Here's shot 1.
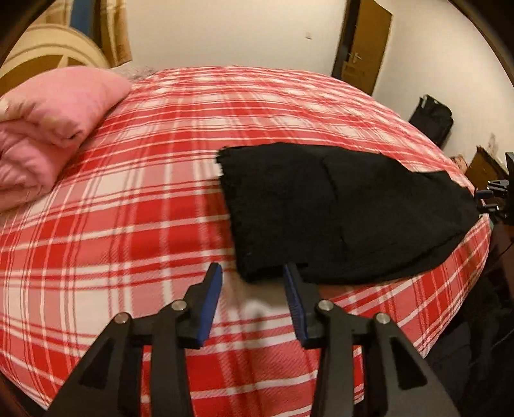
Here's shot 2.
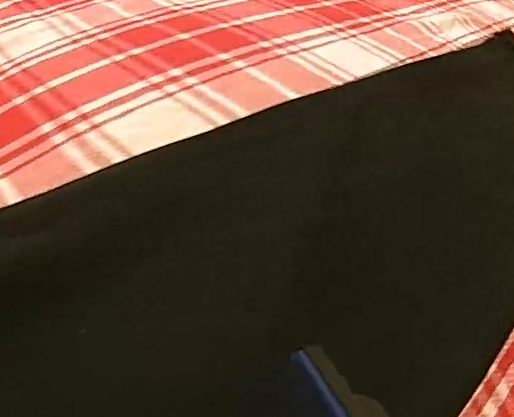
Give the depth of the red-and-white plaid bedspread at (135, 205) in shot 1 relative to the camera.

Its depth is about 19.2 cm.

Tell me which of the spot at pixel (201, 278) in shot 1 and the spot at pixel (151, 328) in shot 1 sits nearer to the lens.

The spot at pixel (151, 328) in shot 1.

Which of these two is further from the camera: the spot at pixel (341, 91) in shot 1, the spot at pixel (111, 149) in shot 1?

Looks like the spot at pixel (341, 91) in shot 1.

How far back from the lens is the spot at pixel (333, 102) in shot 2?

26.2 cm or so.

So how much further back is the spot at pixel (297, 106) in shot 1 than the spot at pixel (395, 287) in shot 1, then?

It's 31.1 cm deeper.

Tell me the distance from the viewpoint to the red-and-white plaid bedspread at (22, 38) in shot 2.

It's 29.7 cm away.

